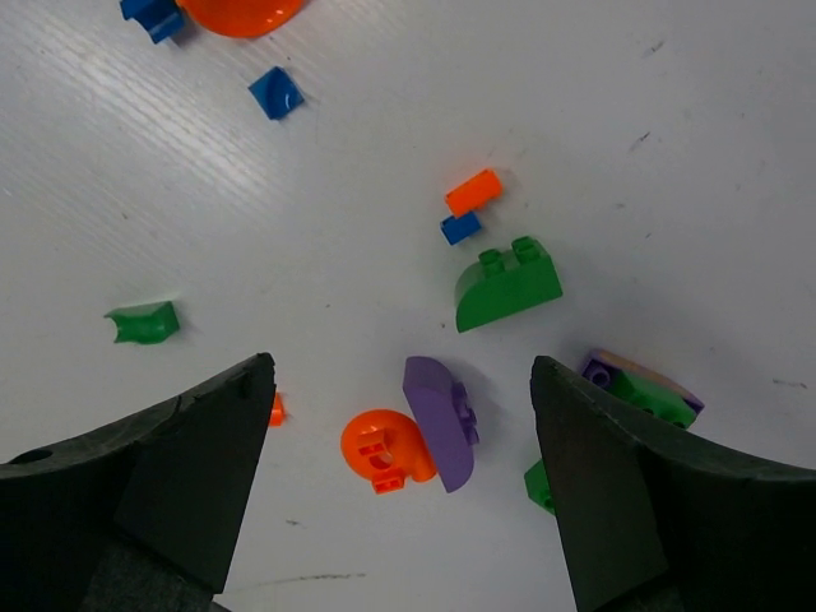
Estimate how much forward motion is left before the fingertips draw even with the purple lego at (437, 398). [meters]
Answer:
About 0.033 m.
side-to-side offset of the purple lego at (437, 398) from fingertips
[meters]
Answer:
About 0.014 m right.
